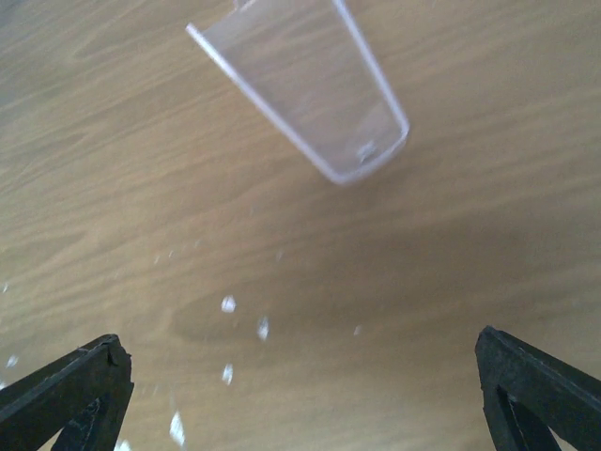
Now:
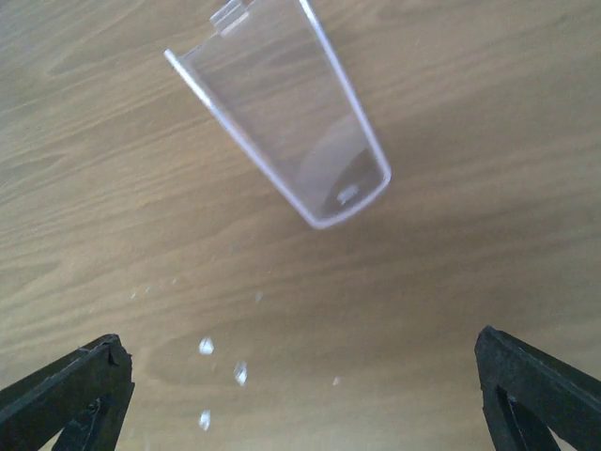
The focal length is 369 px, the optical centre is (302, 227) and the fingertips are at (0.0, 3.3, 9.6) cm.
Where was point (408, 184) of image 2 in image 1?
[425, 139]
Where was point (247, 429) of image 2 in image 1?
[269, 382]
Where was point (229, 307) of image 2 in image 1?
[250, 266]
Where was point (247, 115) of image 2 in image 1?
[267, 83]
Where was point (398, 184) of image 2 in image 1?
[415, 140]
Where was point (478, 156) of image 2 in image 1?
[494, 110]
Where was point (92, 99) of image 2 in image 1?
[115, 79]
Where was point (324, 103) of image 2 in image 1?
[341, 69]
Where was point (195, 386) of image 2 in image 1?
[218, 342]
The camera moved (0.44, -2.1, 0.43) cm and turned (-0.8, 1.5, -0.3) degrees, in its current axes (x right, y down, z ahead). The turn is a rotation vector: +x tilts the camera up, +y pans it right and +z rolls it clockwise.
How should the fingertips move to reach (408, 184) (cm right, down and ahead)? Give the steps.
Same point in image 1: (425, 139)
Lens distortion: small
Without the rotation = (425, 139) rotated by (0.8, -1.5, 0.3) degrees = (415, 135)
Shift in y = 135 - 184 = -49 px
Pixels from centre = 135 - 227 = -92 px
Depth = (focal length * move down - pixels from centre * move ahead) / shift = (369 * (-2.1) - (-92) * 0.43) / (-49) = (-774.9 - (-39.56)) / (-49) = -735.34 / (-49) = 15.0 cm
Right of the camera = (x - centre x) * depth / focal length = (408 - 302) * 15.0 / 369 = 4.3 cm
Down from the camera = (y - centre y) * depth / focal length = (184 - 227) * 15.0 / 369 = -1.7 cm
From the fingertips = (right, down, depth) - fingertips = (4.3, -1.7, 15.0) - (0.0, 3.3, 9.6) = (4.3, -5.0, 5.4) cm
Between the fingers? no
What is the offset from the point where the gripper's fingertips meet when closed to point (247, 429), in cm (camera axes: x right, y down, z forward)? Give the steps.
Same point in image 1: (269, 382)
Lens distortion: small
Without the rotation = (269, 382) rotated by (0.8, -1.5, 0.3) degrees = (259, 376)
Shift in y = 376 - 429 = -53 px
Pixels from centre = 376 - 227 = 149 px
Depth = (focal length * move down - pixels from centre * move ahead) / shift = (369 * (-2.1) - 149 * 0.43) / (-53) = (-774.9 - 64.07) / (-53) = -838.97 / (-53) = 15.8 cm
Right of the camera ~ -2.4 cm
Down from the camera ~ 8.8 cm
From the fingertips = (right, down, depth) - fingertips = (-2.4, 8.8, 15.8) - (0.0, 3.3, 9.6) = (-2.4, 5.5, 6.2) cm
Between the fingers? no
